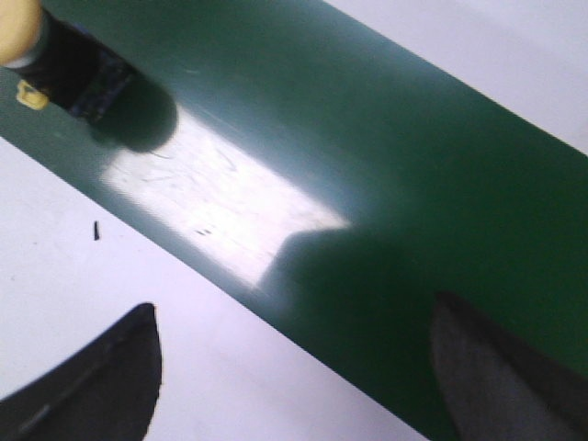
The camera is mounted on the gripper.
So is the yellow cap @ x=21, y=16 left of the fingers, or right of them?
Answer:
left
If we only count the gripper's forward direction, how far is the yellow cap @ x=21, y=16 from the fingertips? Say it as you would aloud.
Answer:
eight centimetres
